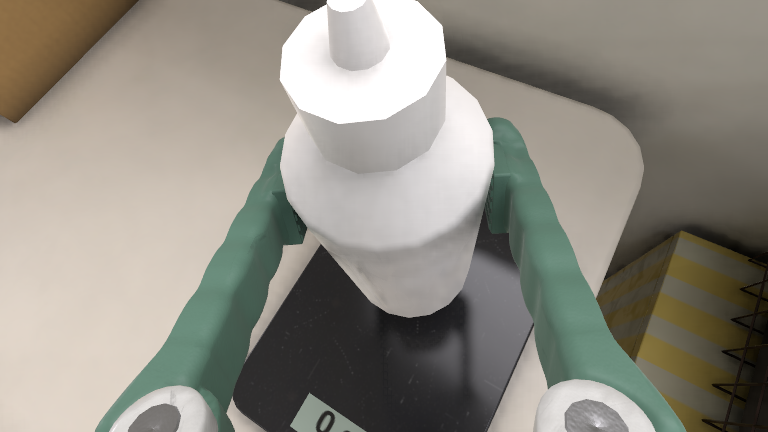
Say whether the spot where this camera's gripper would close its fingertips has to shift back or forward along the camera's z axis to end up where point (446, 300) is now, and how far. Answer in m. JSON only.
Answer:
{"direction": "forward", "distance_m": 0.048}

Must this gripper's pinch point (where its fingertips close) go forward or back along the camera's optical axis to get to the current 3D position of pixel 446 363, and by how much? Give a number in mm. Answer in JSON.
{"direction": "forward", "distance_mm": 104}

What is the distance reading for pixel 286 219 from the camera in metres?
0.150

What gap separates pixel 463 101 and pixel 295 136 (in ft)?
0.178

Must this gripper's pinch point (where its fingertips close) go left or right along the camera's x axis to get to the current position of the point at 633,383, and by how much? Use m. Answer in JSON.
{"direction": "right", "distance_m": 0.040}

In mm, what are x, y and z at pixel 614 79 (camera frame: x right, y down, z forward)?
(207, -123, 364)

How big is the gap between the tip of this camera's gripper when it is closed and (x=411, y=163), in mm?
66

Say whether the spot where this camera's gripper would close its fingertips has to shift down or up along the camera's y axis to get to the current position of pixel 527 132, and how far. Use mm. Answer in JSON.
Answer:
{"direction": "up", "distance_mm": 52}

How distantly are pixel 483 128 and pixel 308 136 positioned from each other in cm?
5.4

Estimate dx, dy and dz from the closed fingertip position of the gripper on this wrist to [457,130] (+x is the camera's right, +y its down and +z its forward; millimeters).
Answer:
(17, -2, -58)

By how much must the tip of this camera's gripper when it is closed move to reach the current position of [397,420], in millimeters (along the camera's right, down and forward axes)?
(4, 158, 94)

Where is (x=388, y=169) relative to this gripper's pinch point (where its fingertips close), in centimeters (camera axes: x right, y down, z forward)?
(-0.3, 1.0, -6.8)

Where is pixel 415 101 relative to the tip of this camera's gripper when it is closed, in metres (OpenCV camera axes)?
(0.002, -0.002, -0.087)

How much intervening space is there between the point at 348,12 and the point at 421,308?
0.164 meters

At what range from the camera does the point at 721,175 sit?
39.4 cm

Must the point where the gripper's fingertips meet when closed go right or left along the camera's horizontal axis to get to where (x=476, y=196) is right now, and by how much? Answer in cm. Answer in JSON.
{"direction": "right", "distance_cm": 2.3}

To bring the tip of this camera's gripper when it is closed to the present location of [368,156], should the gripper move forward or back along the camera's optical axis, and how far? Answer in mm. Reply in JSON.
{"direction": "back", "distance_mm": 74}

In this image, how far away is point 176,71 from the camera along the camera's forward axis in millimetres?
447

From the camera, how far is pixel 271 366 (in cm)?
29.3

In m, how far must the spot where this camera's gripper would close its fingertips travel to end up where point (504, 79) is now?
0.264
